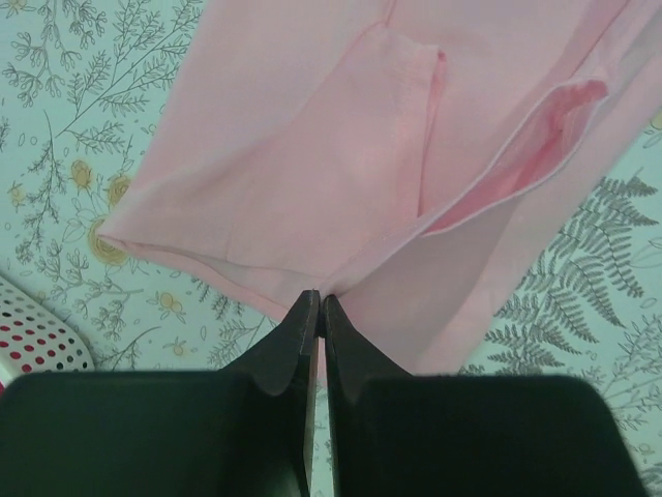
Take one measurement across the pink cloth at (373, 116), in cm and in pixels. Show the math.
Real size ≈ 26.7 cm
Endpoints: (195, 37), (575, 206)
Size in pixels = √((575 - 195)² + (206 - 37)²) = 416 px
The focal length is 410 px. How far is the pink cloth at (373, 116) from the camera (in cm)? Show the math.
Distance = focal length · real size / size in pixels = 410 · 26.7 / 416 = 26.3 cm
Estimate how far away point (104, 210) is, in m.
0.32
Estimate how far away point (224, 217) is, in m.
0.29
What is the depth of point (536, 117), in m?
0.23
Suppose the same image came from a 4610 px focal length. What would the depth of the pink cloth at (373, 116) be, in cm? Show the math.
Distance = focal length · real size / size in pixels = 4610 · 26.7 / 416 = 295.9 cm
